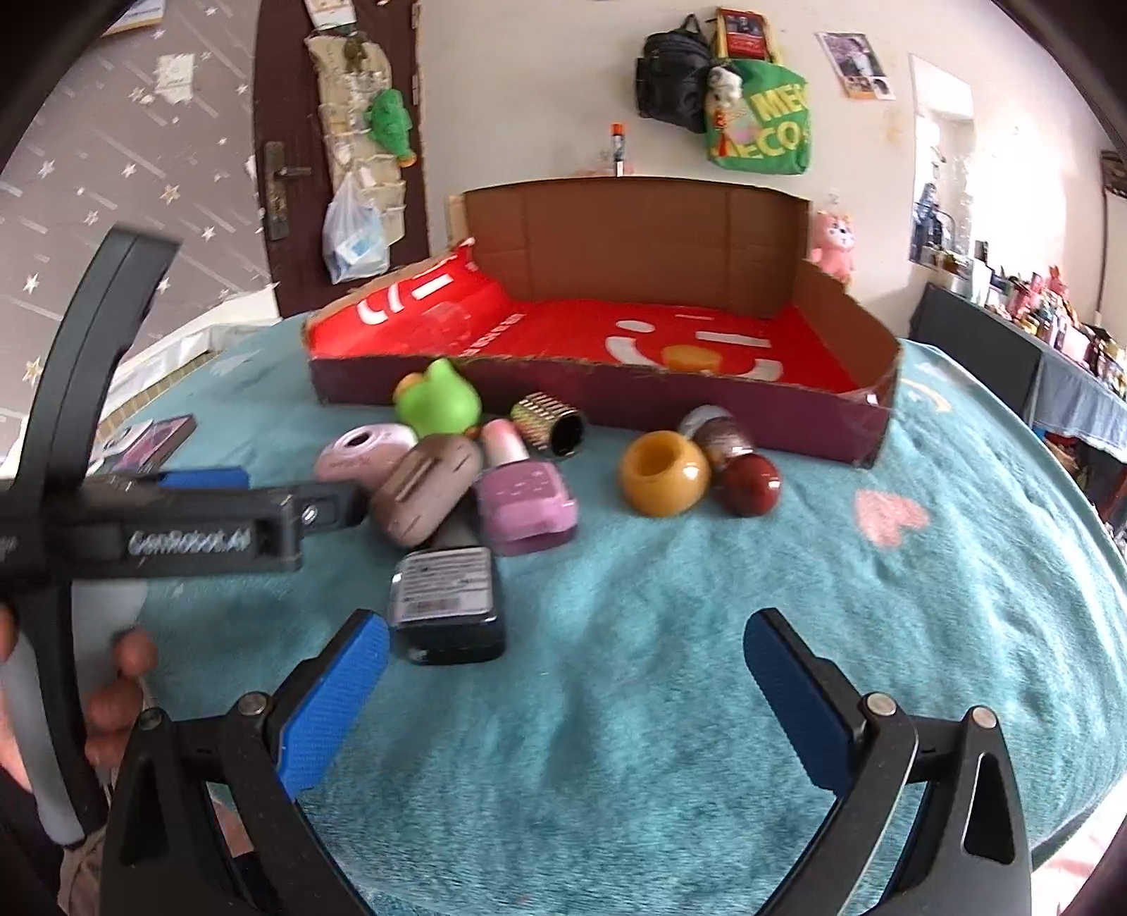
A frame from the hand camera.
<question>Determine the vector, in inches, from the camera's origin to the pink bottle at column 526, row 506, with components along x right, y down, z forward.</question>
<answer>(-0.6, 0.3, 6.2)</answer>
